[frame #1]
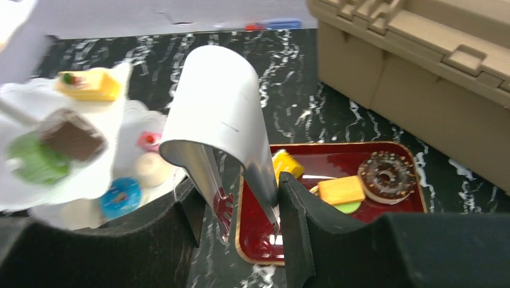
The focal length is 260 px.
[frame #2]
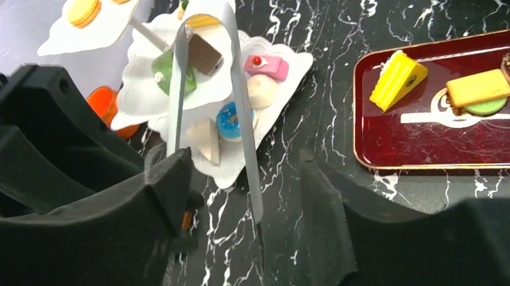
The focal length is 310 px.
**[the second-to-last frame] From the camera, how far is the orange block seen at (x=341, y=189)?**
34.9 cm

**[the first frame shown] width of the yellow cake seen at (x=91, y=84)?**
4.1 cm

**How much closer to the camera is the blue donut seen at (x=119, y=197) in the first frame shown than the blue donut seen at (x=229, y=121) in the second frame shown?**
9.4 cm

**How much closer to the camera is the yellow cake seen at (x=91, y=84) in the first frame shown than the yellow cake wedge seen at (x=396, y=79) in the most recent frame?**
6.1 cm

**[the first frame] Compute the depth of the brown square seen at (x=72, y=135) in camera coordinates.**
26.7 cm

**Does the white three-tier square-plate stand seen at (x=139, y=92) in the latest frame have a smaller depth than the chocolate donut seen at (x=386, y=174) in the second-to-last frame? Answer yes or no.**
no

